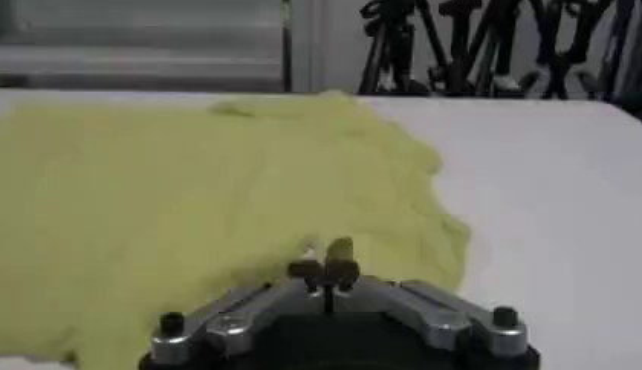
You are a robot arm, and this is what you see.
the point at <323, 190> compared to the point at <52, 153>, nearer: point at <323, 190>
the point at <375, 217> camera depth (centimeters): 40.1
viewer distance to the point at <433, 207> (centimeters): 41.4
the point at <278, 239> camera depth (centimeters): 37.3
